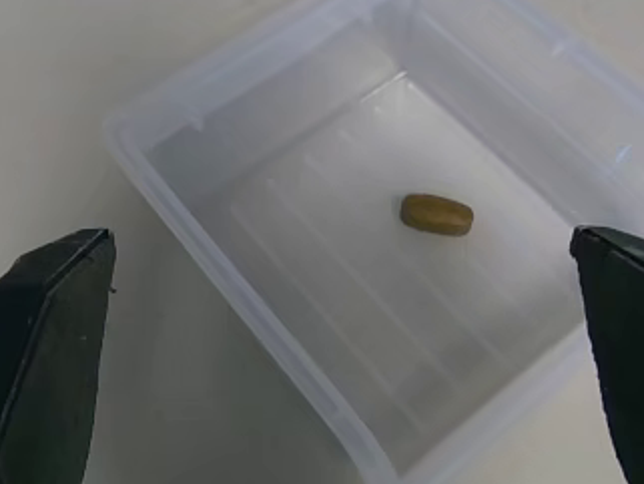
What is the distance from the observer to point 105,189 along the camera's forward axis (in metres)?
0.227

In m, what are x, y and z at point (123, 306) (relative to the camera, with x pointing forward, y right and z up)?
(0.209, -0.053, -0.017)

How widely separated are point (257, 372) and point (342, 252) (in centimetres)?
3.8

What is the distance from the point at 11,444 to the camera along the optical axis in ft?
0.264

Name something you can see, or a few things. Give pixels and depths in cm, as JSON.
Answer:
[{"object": "medicine", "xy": [436, 213], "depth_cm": 21.0}, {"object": "box", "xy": [255, 111], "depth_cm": 23.4}]

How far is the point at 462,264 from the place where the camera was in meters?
0.209

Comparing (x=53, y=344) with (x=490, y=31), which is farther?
(x=490, y=31)

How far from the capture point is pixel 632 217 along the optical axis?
8.54 inches

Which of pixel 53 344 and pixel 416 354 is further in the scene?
pixel 416 354

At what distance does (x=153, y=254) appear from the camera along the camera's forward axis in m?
0.216

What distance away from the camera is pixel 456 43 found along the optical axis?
0.242 metres

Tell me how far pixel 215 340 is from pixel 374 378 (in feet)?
0.137

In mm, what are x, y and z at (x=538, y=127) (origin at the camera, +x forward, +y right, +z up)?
(227, 61, 33)

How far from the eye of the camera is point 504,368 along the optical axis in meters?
0.197

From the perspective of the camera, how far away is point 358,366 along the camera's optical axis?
19.6cm

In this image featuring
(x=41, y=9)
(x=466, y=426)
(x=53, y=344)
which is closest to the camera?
(x=53, y=344)

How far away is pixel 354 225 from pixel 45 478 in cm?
13.5

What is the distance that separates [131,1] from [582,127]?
154 mm
